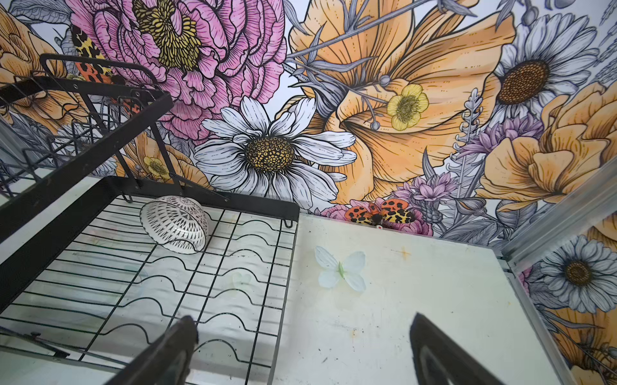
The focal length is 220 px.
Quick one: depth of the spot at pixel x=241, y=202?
44.8 centimetres or so.
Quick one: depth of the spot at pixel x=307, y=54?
31.4 centimetres or so.
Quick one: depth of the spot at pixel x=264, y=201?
43.9 centimetres or so.
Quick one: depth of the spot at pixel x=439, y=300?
39.2 centimetres or so.
